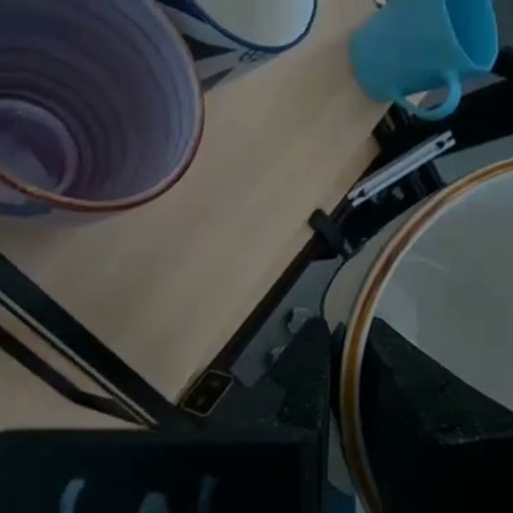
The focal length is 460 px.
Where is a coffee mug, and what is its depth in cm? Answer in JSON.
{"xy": [423, 44], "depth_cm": 34.3}
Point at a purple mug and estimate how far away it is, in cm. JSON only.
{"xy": [53, 91], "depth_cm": 21.0}
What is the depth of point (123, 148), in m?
0.205
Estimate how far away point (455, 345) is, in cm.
12.8
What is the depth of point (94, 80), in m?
0.196
